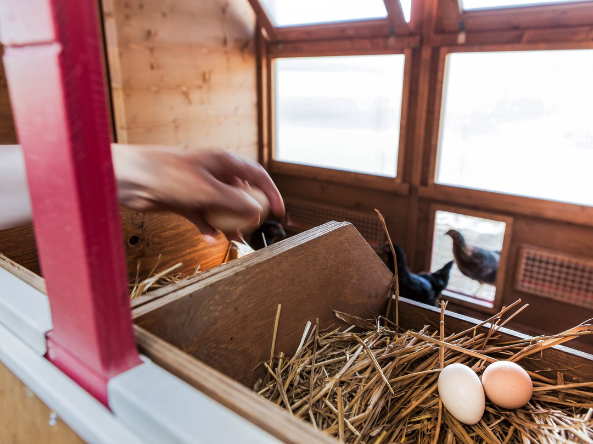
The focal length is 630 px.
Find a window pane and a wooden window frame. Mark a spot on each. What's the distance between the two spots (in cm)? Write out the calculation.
Window pane: at (340, 112), depth ≈ 222.5 cm
Wooden window frame: at (341, 51), depth ≈ 213.3 cm
Difference across the image ≈ 18.7 cm
Depth difference = 222.5 - 213.3 = 9.2 cm
Total distance = √(difference across the image² + depth difference²) = √(18.7² + 9.2²) = 20.8 cm
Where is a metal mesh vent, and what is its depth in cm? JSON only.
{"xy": [338, 215], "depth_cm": 229.0}
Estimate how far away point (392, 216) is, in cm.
215.7
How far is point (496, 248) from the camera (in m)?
1.969
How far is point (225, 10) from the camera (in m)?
2.150
